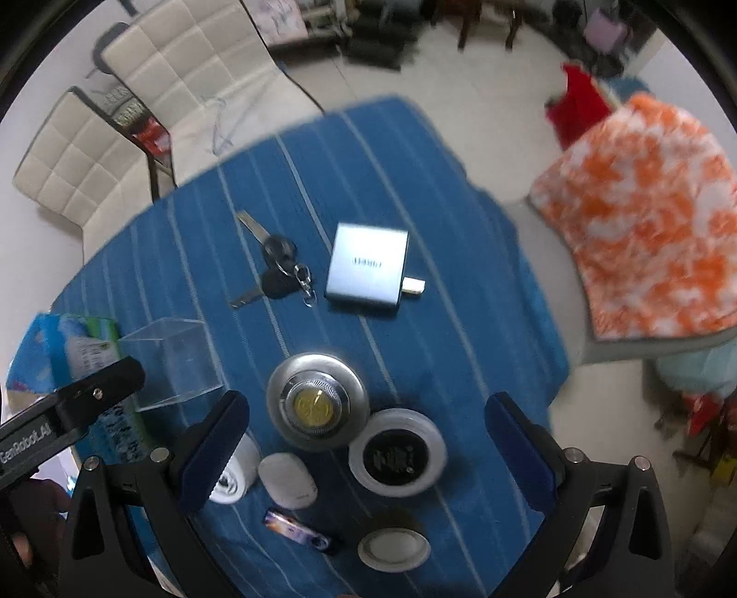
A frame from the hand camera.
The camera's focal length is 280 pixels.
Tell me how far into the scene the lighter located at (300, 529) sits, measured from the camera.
8.1 inches

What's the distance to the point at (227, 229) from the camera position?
9.2 inches

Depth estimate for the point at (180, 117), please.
22.9 inches

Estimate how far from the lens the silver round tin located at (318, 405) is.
6.6 inches

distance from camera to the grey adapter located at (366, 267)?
7.7 inches

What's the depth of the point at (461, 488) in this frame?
8.2 inches

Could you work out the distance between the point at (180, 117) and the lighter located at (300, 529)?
41.0 inches

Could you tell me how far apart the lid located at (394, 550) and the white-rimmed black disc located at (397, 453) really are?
4.4 inches

